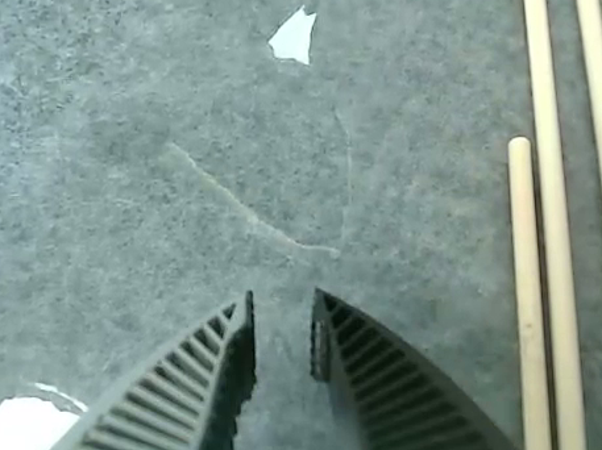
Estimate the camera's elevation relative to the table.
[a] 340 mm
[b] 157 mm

b

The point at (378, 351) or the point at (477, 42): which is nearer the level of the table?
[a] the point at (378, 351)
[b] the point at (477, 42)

b

